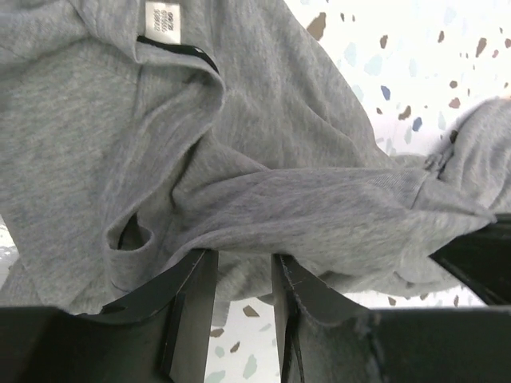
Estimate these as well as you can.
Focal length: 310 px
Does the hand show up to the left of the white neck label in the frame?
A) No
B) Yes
A
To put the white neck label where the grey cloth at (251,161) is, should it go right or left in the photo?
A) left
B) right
B
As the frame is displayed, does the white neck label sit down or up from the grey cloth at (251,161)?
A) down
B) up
B
